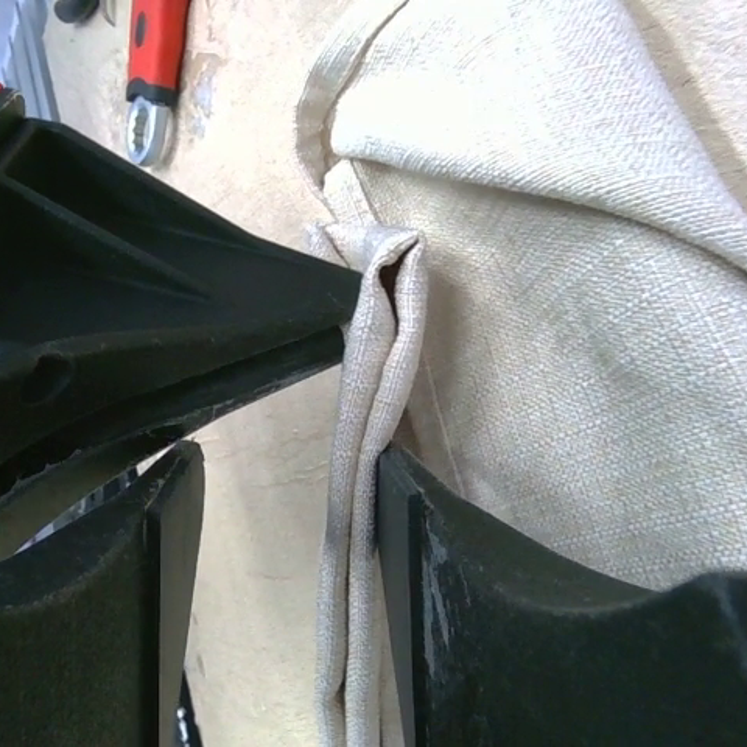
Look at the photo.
Moving the cloth @ (627, 411) over to the red handle requires a horizontal shift in the frame to the left.
Against the cloth @ (627, 411), in depth from the camera, the red handle is farther.
The answer for where the cloth @ (627, 411) is vertically in the image relative to the red handle is down.
